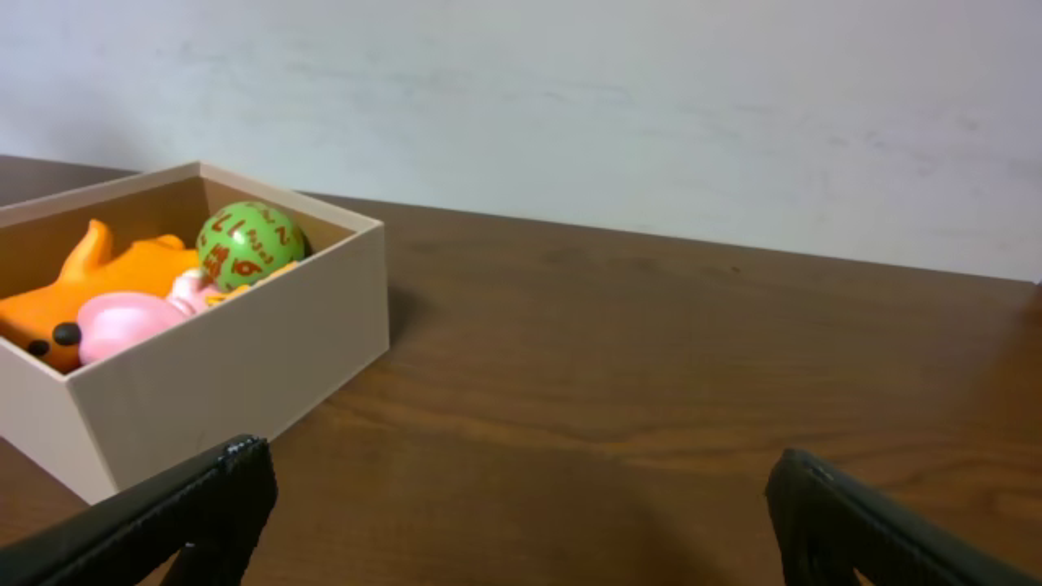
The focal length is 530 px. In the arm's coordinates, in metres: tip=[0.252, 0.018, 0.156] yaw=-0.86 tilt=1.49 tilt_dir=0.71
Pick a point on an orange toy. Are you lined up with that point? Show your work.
Orange toy: pixel (38, 311)
Where the gripper would land if lowered straight down: below the image
Error right in the image: about -0.265 m
Error up in the image: about 0.182 m
Image right, in the arm's axes = (cos(yaw), sin(yaw)) = (cos(-0.86), sin(-0.86)) = (0.652, -0.758)
Image up, in the arm's axes = (-sin(yaw), cos(yaw)) = (0.758, 0.652)
Move = error right * image right + error up * image up = -0.265 * (0.652, -0.758) + 0.182 * (0.758, 0.652) = (-0.035, 0.320) m
Target = tip + move = (0.252, 0.018) + (-0.035, 0.320) = (0.217, 0.338) m
Distance to move = sqrt((-0.035)^2 + 0.320^2) = 0.322 m
Lined up (within 0.02 m)? 0.322 >= 0.02, so no
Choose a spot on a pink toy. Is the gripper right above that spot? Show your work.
Pink toy: pixel (121, 318)
Where the gripper would land if lowered straight down: below the image
Error right in the image: about -0.213 m
Error up in the image: about 0.174 m
Image right, in the arm's axes = (cos(yaw), sin(yaw)) = (cos(-0.86), sin(-0.86)) = (0.652, -0.758)
Image up, in the arm's axes = (-sin(yaw), cos(yaw)) = (0.758, 0.652)
Move = error right * image right + error up * image up = -0.213 * (0.652, -0.758) + 0.174 * (0.758, 0.652) = (-0.007, 0.275) m
Target = tip + move = (0.252, 0.018) + (-0.007, 0.275) = (0.245, 0.293) m
Distance to move = sqrt((-0.007)^2 + 0.275^2) = 0.275 m
Lined up (within 0.02 m)? 0.275 >= 0.02, so no
